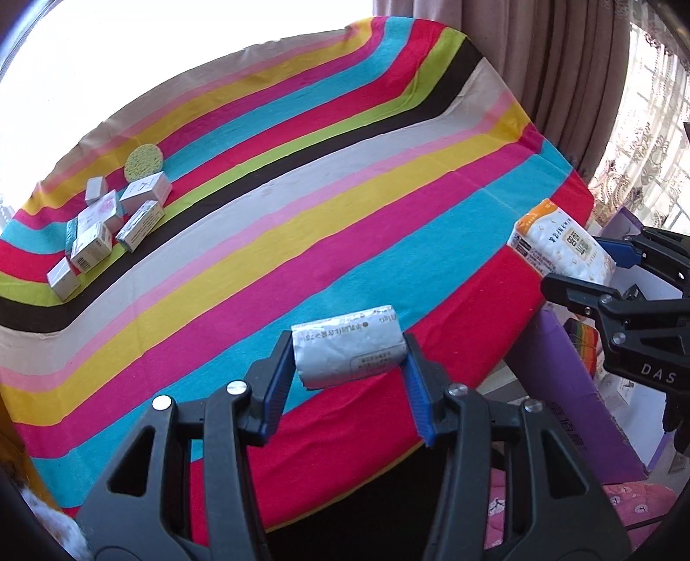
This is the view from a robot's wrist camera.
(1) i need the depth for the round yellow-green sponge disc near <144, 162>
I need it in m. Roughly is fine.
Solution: That's 0.33 meters.
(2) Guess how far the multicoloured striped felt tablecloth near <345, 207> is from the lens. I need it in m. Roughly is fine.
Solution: It's roughly 0.27 meters from the lens.
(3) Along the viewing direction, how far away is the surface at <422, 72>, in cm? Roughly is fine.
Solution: Approximately 36 centimeters.
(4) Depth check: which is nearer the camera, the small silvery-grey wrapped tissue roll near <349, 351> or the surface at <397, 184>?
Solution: The small silvery-grey wrapped tissue roll near <349, 351> is closest.
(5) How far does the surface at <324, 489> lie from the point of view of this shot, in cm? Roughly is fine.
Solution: Depth: 13 centimeters.
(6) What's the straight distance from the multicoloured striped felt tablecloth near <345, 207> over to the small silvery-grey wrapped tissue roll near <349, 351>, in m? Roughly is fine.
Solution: ~0.19 meters
